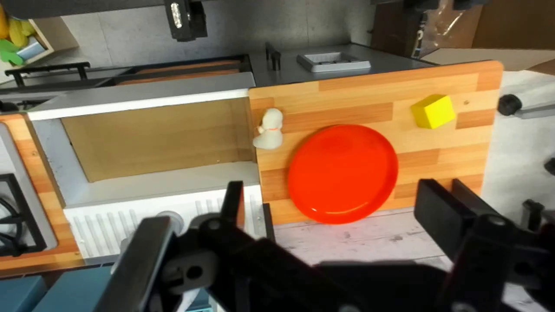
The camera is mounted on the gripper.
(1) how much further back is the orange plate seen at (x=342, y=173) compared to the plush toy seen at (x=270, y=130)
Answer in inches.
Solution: 3.0 inches.
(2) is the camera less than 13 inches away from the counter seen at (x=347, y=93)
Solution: No.
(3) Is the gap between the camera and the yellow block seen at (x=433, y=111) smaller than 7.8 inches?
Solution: No.
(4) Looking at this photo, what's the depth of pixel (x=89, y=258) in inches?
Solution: 22.0 inches.
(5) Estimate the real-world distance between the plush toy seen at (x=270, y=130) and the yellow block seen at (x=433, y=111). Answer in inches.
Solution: 9.4 inches.
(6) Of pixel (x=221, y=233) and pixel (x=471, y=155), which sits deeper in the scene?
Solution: Pixel (x=471, y=155).
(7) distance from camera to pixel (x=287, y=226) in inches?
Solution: 22.4 inches.
